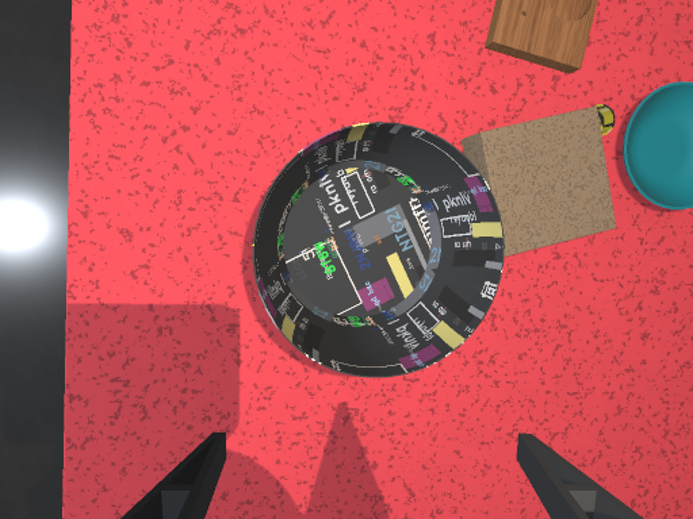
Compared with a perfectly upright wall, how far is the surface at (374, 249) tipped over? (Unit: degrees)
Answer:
90
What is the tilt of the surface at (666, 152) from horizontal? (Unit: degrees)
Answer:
0
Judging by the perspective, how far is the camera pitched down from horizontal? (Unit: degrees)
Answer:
80
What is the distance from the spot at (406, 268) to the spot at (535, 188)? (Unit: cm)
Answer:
14.7
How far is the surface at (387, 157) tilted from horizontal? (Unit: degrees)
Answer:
74
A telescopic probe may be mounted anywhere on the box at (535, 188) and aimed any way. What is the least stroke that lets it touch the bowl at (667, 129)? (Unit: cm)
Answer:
3.5
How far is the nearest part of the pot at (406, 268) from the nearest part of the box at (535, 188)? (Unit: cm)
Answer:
3.5
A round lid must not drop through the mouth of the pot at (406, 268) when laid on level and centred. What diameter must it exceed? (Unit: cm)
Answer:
19.9
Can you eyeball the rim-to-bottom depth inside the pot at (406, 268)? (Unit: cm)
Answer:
11.6
